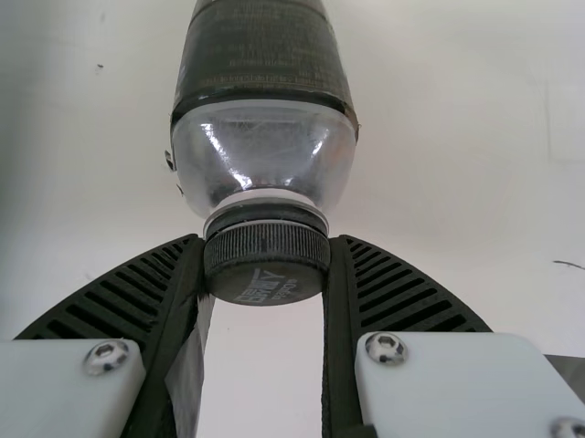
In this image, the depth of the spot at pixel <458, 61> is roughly 23.4 cm.
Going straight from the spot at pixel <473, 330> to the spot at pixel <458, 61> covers 21.2 cm.
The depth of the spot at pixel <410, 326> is 8.2 cm.
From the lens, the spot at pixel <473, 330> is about 7.9 cm away.
